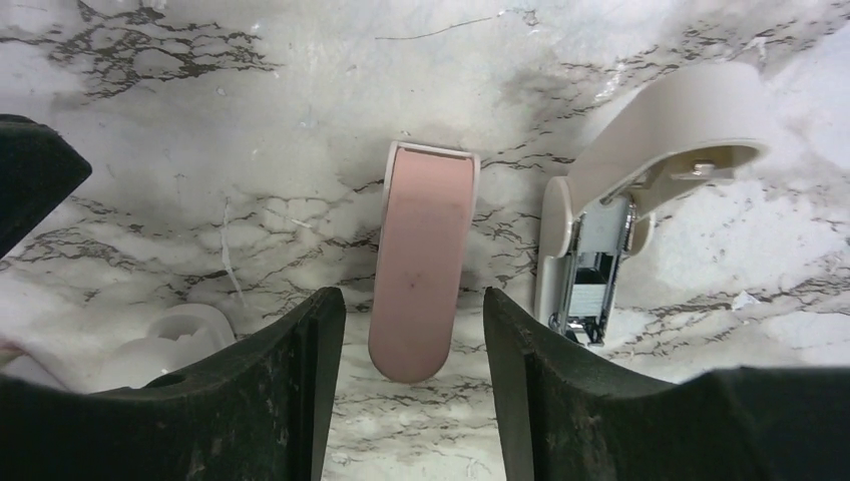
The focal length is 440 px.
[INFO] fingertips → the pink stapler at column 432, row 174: 5.0 centimeters.
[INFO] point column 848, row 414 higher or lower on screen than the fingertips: Lower.
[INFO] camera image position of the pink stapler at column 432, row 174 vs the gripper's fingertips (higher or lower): Higher.
